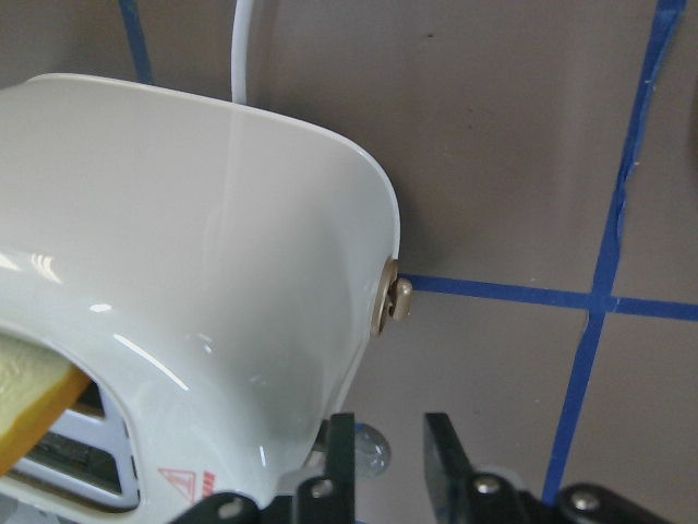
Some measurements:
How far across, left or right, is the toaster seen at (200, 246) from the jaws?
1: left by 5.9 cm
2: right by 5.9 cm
1: left by 5.9 cm
